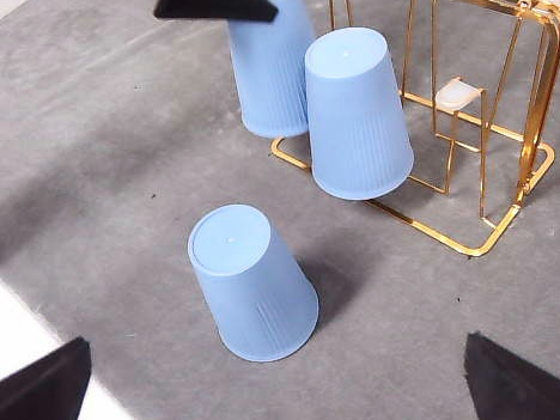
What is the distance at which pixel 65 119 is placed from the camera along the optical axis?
0.642 m

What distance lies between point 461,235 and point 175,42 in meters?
0.440

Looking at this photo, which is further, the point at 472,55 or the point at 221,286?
the point at 472,55

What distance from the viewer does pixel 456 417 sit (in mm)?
355

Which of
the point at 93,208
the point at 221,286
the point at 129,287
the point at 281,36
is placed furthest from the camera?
the point at 93,208

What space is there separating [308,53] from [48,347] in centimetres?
32.1

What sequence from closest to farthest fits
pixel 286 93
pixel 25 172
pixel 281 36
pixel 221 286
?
pixel 221 286 < pixel 281 36 < pixel 286 93 < pixel 25 172

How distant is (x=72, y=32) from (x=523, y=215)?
0.628m

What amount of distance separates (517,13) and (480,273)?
0.614 ft

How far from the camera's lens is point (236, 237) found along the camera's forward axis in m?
0.347

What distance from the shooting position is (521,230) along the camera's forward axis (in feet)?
1.398

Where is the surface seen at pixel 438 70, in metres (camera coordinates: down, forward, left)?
(-0.142, 0.555, -0.161)

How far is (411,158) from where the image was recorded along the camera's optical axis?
0.438 m

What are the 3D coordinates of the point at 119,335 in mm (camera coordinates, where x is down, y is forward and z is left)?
(105, 448, 134)

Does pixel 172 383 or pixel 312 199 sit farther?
pixel 312 199

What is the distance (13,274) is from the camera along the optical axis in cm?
51.3

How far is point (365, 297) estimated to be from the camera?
16.55 inches

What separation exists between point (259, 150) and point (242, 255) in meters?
0.224

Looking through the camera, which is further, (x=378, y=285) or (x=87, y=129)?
(x=87, y=129)

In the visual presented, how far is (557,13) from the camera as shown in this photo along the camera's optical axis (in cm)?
31.6

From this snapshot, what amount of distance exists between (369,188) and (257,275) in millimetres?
129

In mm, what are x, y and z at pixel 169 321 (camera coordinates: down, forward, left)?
(93, 446, 92)

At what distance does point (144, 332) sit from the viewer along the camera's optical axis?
1.458 ft
